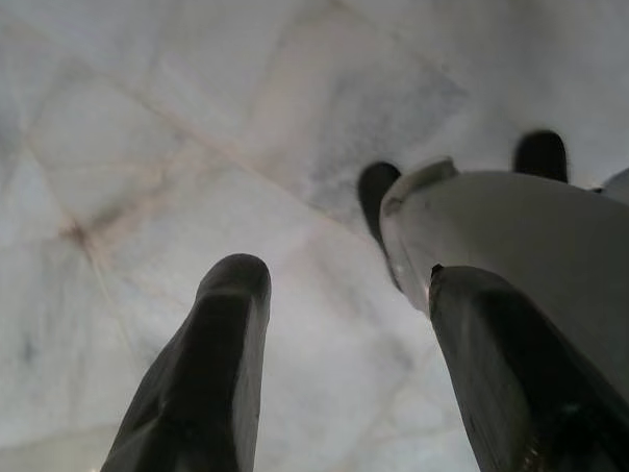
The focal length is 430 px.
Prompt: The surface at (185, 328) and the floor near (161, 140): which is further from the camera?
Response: the floor near (161, 140)

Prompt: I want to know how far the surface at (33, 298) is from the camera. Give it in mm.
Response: 649 mm

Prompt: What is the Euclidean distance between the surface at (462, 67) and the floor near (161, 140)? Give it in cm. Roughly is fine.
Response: 43 cm

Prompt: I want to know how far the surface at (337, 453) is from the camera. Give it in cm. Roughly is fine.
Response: 68 cm

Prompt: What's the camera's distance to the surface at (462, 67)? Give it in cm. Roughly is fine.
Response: 56 cm

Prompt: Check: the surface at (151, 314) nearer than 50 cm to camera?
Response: no

